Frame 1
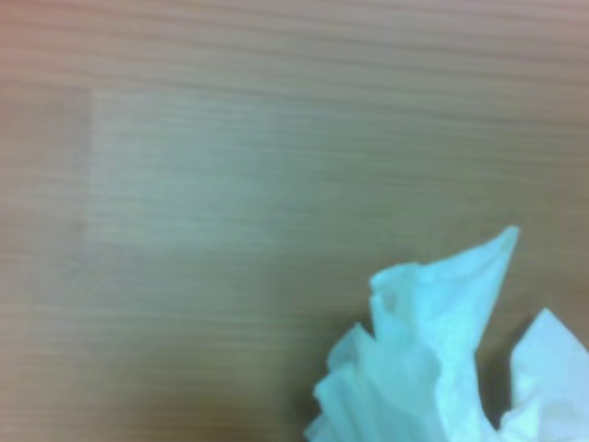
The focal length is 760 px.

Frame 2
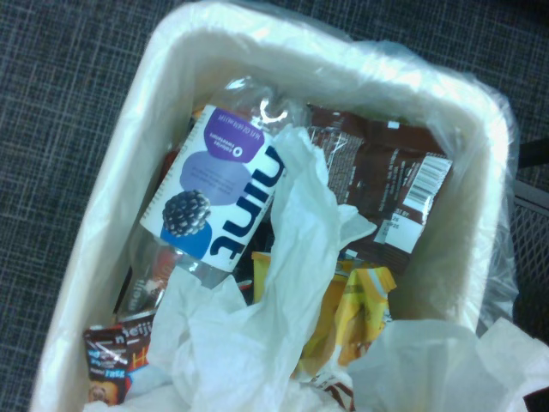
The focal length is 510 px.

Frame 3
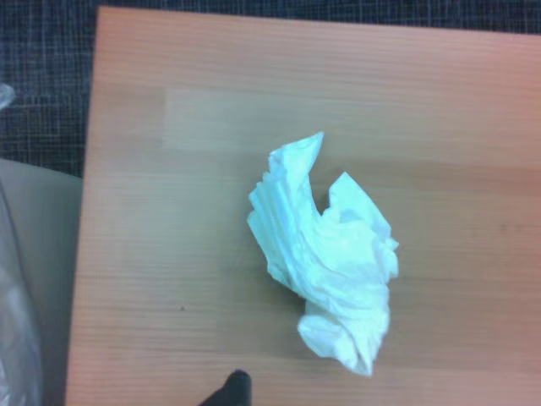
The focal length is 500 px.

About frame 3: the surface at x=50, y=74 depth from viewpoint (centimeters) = 69.6
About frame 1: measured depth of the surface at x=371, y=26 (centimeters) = 14.7
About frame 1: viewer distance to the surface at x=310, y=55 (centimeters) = 14.6
